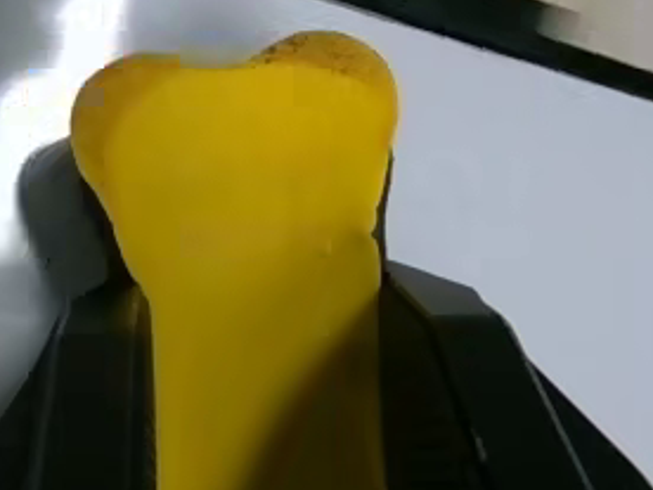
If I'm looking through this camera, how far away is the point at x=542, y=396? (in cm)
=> about 7.8 centimetres
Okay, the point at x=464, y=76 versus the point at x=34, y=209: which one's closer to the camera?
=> the point at x=34, y=209
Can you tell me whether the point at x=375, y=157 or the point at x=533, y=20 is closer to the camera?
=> the point at x=375, y=157
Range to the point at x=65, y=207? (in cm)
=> about 10.3 centimetres
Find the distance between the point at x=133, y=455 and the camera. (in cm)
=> about 6.7 centimetres
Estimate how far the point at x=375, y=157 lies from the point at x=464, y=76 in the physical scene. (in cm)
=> about 3.7 centimetres
